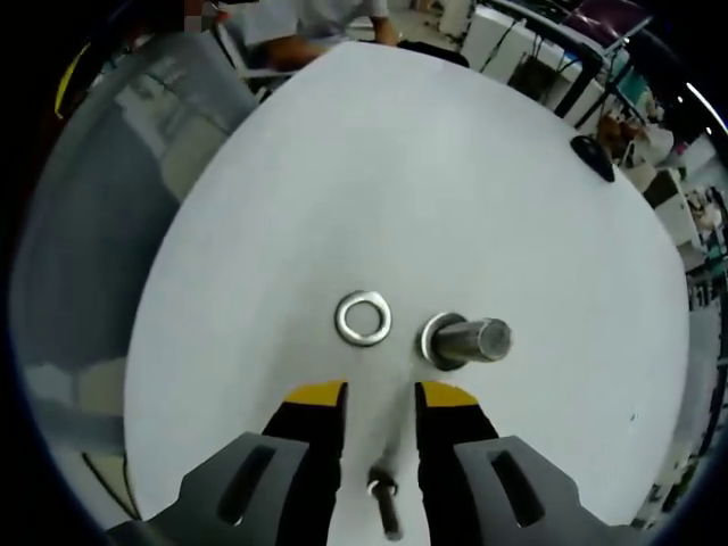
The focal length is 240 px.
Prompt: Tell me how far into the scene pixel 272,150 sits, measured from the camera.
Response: Around 18.0 cm.

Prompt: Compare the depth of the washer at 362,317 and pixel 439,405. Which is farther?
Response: The washer at 362,317 is the farther one.

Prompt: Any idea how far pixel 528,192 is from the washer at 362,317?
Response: Somewhere around 19.5 cm.

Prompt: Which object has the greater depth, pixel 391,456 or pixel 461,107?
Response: Farther: pixel 461,107

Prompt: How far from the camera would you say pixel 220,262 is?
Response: Around 15.0 cm.

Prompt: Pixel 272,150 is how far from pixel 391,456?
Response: Close to 25.6 cm.

